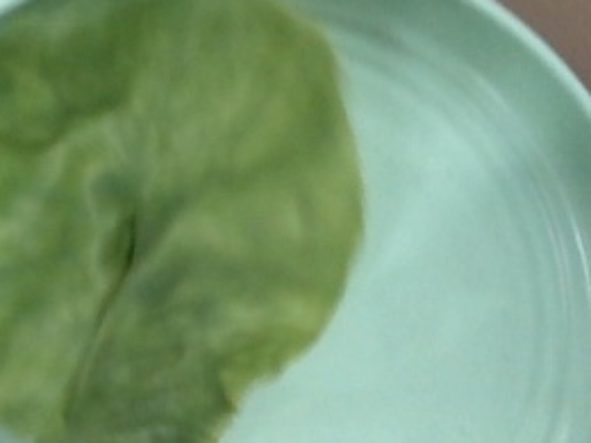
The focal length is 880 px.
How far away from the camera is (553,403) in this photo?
22.2 centimetres

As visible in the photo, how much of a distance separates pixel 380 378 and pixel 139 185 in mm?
80

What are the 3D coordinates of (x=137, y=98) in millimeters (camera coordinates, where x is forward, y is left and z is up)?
(186, 34, 26)

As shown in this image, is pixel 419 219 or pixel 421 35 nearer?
pixel 421 35

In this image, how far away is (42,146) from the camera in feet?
0.604

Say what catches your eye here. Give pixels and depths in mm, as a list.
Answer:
- mint plate (533, 348): 222 mm

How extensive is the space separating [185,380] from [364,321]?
50 mm

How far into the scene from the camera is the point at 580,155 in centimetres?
19.7

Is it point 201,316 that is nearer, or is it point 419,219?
point 201,316

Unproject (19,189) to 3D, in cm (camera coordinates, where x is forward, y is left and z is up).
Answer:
(18.4, 5.9, 0.7)

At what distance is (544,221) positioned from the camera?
21.0cm

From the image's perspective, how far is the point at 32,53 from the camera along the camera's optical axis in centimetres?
17.6

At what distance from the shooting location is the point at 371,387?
224 mm

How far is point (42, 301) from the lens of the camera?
190 millimetres

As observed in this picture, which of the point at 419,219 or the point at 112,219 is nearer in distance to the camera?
the point at 112,219

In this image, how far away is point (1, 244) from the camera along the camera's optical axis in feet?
0.609

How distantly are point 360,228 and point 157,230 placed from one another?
4.8cm
